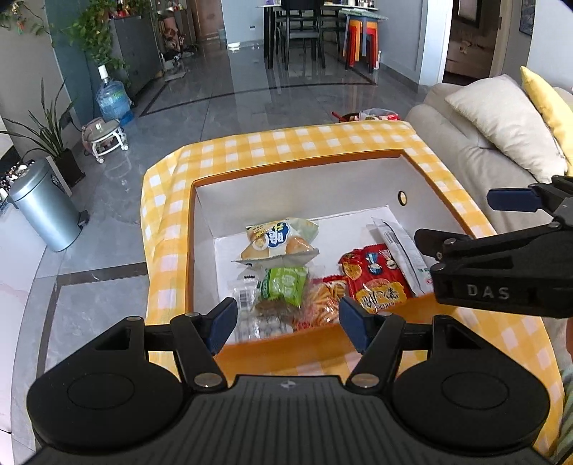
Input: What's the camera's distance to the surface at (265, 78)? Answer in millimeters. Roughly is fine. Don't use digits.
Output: Two thousand one hundred seventy-seven millimetres
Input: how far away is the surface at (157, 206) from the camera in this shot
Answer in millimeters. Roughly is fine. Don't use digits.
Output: Five hundred fifty-one millimetres
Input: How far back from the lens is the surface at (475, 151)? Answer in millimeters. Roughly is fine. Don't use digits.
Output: Five hundred eighty-nine millimetres
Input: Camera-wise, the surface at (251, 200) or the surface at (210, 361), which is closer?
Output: The surface at (210, 361)
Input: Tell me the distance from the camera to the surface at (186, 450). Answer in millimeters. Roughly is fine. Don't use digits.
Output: Thirty-six millimetres
